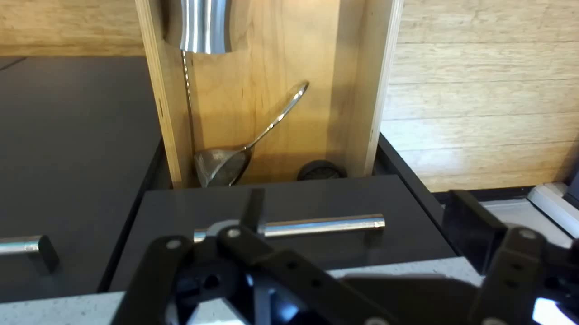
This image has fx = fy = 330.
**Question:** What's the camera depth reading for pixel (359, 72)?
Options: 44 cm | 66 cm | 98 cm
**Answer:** 44 cm

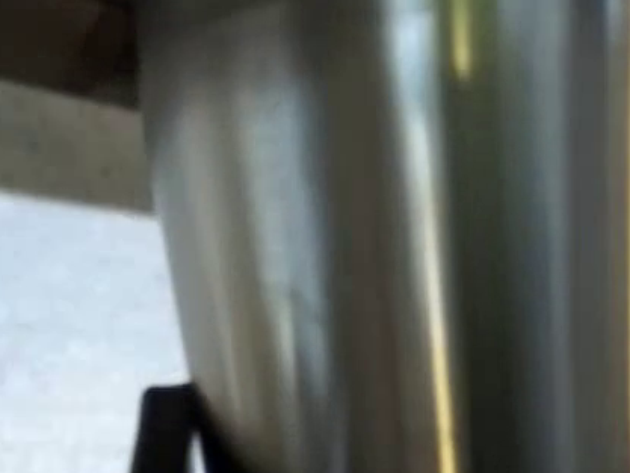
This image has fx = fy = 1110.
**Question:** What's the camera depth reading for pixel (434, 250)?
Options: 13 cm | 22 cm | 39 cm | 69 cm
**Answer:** 13 cm

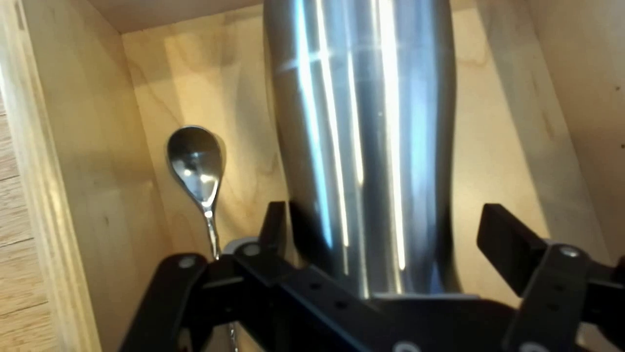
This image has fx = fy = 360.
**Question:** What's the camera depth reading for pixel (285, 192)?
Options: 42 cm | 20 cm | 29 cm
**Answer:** 20 cm

